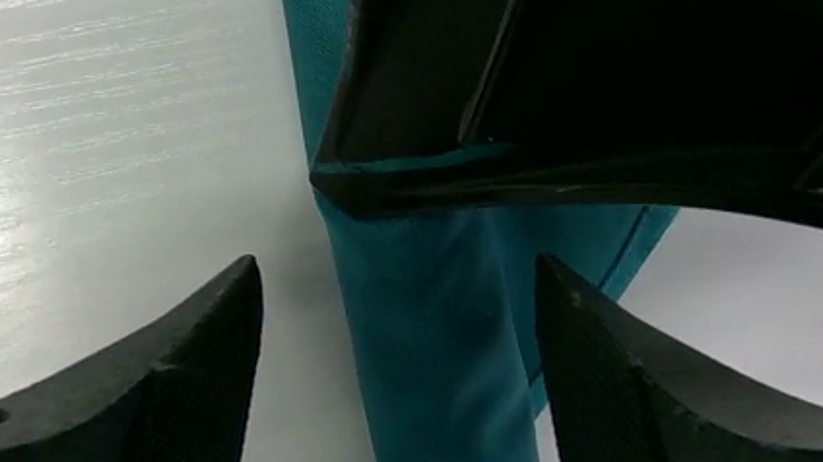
the roll located at (437, 455) left-right offset - 0.3 inches right
